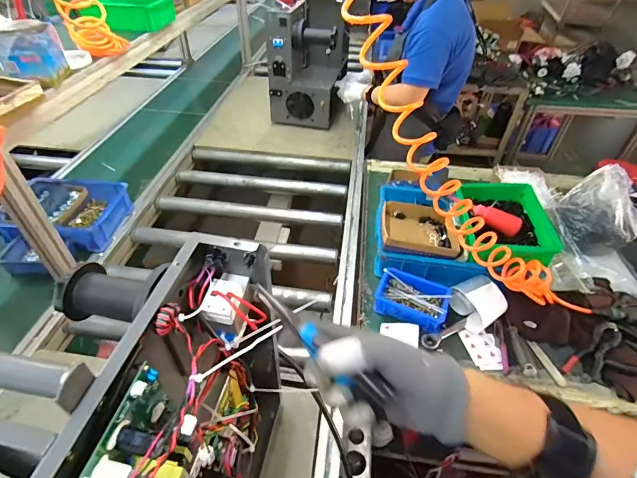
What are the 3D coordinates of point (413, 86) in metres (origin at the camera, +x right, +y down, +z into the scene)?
(0.317, -0.509, 1.204)

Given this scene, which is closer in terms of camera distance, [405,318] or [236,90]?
[405,318]

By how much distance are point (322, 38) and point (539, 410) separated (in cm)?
128.7

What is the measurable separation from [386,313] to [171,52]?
183.0 centimetres

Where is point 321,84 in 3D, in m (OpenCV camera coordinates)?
(0.010, -0.592, 1.376)

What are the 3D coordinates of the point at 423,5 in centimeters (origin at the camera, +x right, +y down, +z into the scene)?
(35.2, -78.0, 119.6)

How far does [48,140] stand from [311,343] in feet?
4.654

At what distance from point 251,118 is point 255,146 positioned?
200 millimetres

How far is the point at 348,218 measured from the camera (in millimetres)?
1098

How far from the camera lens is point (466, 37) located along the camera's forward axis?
1.196 m

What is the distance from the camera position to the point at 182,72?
193.6 cm

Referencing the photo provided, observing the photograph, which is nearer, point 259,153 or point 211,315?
point 211,315

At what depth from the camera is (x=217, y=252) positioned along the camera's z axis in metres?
0.430

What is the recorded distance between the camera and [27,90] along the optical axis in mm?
661

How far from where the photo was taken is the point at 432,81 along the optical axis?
3.981 ft

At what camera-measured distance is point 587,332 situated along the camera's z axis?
2.527ft

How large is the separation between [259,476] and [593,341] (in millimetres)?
692

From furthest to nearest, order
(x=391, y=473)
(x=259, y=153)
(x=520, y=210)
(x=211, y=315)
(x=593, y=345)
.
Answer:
1. (x=259, y=153)
2. (x=391, y=473)
3. (x=520, y=210)
4. (x=593, y=345)
5. (x=211, y=315)

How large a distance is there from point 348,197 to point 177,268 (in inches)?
33.91

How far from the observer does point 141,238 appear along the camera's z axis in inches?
41.46

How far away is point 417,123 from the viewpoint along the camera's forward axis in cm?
138.3

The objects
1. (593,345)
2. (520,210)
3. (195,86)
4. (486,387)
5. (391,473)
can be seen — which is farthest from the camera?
(195,86)
